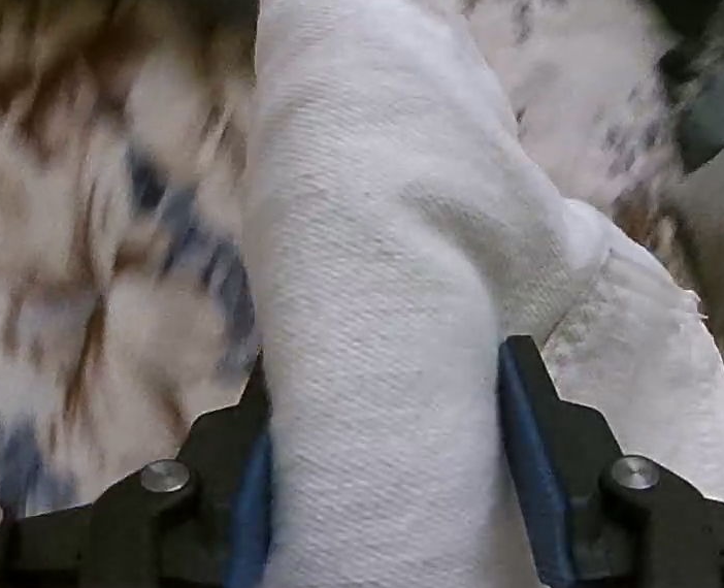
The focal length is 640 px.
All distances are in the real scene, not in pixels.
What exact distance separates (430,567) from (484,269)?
5.7 cm

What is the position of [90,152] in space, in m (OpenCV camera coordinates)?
(-0.135, -0.065, 0.287)

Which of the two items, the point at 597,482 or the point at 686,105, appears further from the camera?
the point at 686,105

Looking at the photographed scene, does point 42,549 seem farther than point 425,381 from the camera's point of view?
No

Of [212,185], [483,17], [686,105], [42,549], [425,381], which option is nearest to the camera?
[42,549]

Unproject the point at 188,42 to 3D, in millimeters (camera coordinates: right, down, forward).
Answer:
(-98, -136, 323)

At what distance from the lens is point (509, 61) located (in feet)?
1.687

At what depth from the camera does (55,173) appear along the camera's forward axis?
0.902 feet

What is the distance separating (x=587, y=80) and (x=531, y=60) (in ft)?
0.341

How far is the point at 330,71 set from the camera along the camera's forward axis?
117 mm

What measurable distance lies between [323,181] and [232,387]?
0.243m

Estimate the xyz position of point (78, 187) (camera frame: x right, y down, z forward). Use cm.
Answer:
(-13.8, -4.7, 28.3)

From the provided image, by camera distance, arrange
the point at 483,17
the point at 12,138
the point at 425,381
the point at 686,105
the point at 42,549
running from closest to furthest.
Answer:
the point at 42,549 < the point at 425,381 < the point at 12,138 < the point at 483,17 < the point at 686,105

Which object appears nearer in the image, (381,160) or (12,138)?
(381,160)

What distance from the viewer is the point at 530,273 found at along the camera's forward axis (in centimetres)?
13.0

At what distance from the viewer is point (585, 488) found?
8.1 cm

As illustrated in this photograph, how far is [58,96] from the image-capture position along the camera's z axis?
0.903ft

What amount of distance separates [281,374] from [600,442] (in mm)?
52

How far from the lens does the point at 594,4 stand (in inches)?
25.32

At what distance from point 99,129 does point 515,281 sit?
0.243 metres

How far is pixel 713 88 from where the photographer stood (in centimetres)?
71.8

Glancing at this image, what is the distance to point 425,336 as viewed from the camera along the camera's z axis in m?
0.105

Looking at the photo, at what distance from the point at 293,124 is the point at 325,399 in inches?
2.06
